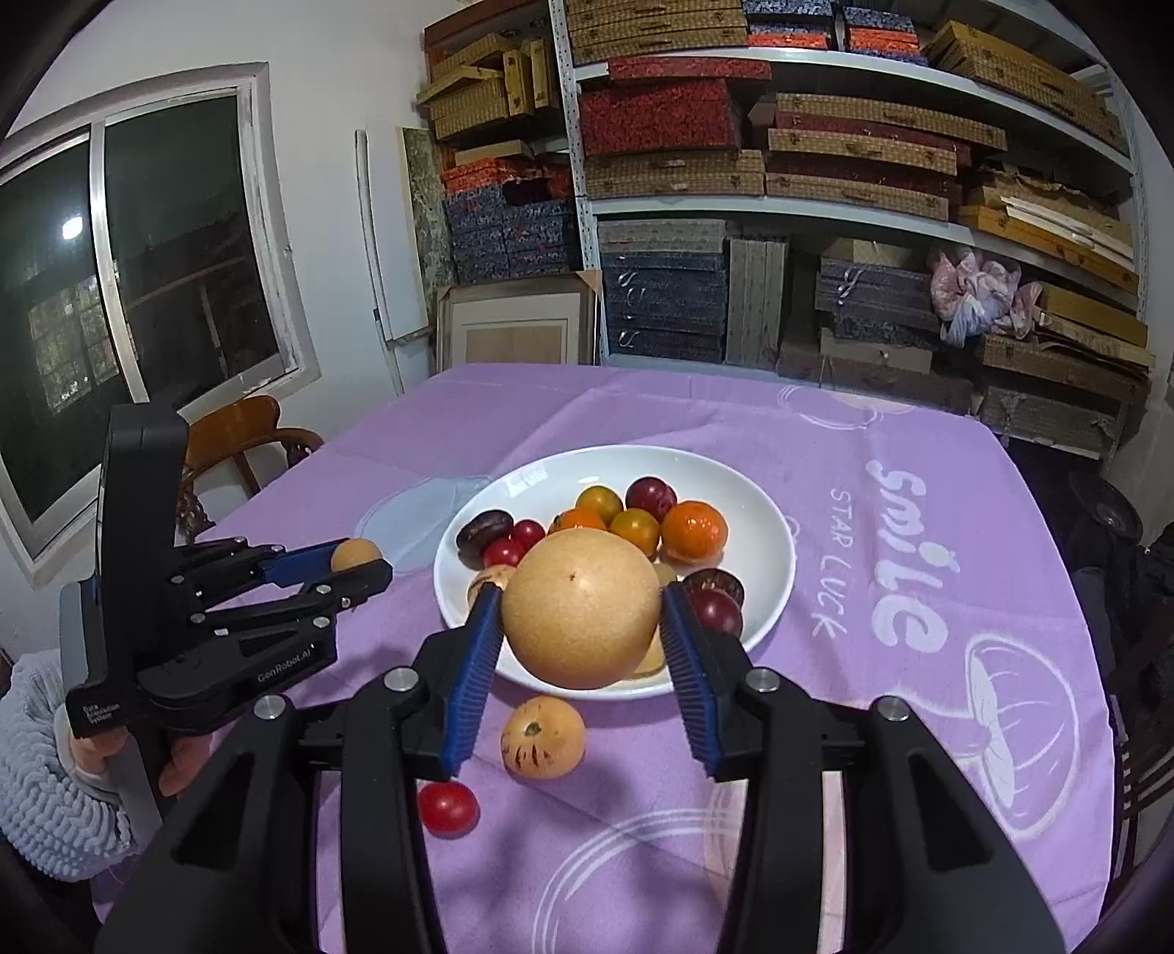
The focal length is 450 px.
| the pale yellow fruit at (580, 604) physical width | 40 millimetres. |
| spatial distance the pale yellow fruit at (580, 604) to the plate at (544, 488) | 304 millimetres. |
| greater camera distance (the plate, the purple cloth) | The plate. |
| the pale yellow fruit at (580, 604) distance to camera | 108 millimetres. |
